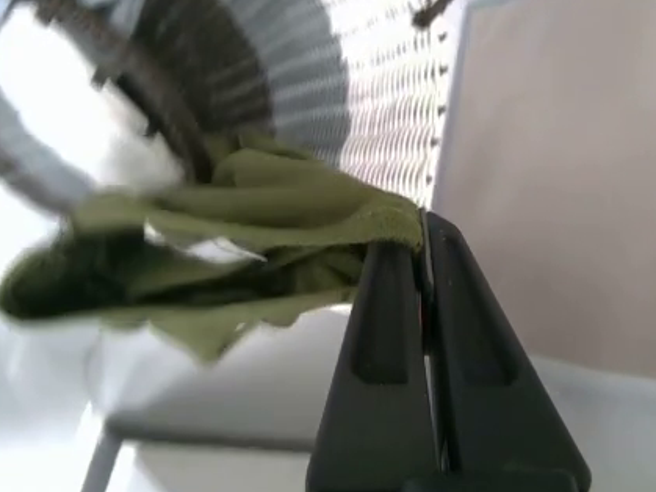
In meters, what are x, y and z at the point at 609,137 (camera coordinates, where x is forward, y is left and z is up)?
(0.852, -0.498, 0.193)

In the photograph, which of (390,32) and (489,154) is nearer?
(390,32)

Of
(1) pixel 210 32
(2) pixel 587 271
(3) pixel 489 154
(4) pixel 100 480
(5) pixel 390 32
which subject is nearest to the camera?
(5) pixel 390 32

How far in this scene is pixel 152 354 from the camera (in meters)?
0.77

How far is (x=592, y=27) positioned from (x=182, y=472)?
101.2 cm

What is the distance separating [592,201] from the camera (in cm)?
85.3

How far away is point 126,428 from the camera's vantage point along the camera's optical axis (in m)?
0.75

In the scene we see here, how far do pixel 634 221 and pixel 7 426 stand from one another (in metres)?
0.95

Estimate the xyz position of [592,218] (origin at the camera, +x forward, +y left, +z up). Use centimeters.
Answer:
(84.8, -46.2, 4.8)

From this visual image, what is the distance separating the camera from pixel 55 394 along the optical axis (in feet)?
2.28

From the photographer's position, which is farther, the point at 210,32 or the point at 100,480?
the point at 100,480

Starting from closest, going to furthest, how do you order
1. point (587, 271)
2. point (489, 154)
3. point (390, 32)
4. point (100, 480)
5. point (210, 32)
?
point (390, 32) < point (210, 32) < point (100, 480) < point (587, 271) < point (489, 154)

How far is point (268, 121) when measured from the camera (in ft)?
2.12

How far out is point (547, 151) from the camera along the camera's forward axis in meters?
0.93

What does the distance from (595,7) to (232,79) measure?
28.84 inches

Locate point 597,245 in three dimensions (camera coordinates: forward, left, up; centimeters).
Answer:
(83.6, -46.3, 0.1)

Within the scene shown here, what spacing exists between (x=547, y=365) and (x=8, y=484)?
2.664ft

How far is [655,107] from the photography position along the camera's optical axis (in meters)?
0.81

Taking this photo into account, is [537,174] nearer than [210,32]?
No

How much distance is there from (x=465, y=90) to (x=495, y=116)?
0.11m

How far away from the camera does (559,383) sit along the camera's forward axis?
0.85 metres

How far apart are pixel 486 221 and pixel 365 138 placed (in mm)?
533

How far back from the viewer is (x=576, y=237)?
86.3 cm
